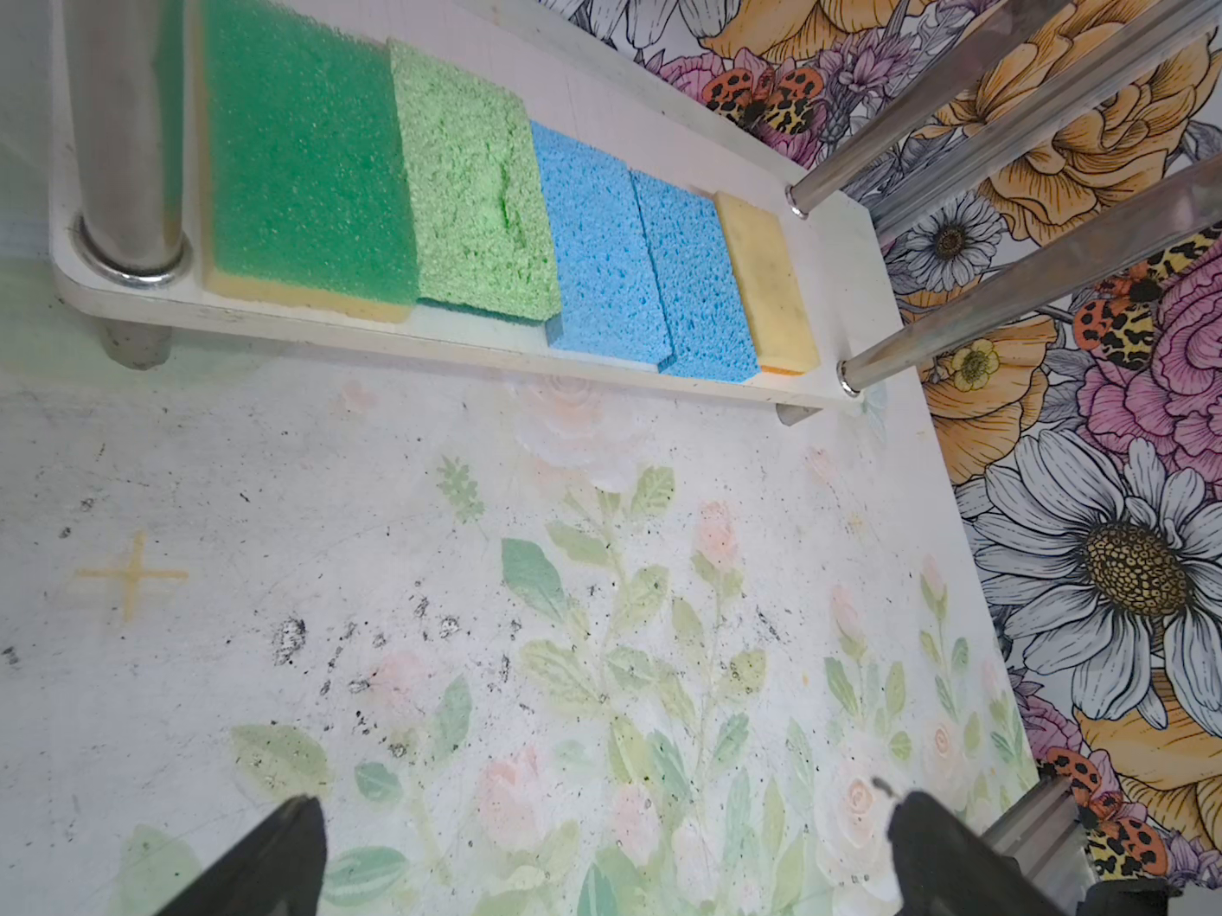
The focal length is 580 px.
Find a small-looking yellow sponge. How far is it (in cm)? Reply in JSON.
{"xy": [756, 243], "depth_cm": 40.8}
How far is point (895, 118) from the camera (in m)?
0.441
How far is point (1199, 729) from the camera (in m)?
0.612
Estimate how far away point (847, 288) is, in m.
0.686
